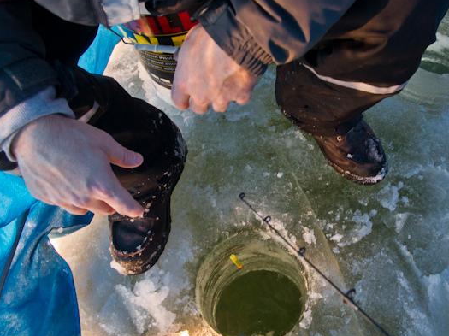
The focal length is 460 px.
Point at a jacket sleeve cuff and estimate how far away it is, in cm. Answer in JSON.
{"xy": [4, 96], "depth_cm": 61.1}
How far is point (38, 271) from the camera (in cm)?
98.5
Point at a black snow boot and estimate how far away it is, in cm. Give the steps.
Location: (140, 179)
Opposite edges: (113, 79), (154, 264)
Size in the image = √((154 − 113)² + (264 − 79)²) = 189 px
Physical size ≈ 40.4 cm
Distance from the camera = focal length × physical size ÷ size in the image = 460 × 40.4 ÷ 189 = 98.3 cm
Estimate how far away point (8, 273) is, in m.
0.927
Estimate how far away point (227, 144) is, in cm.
118.8
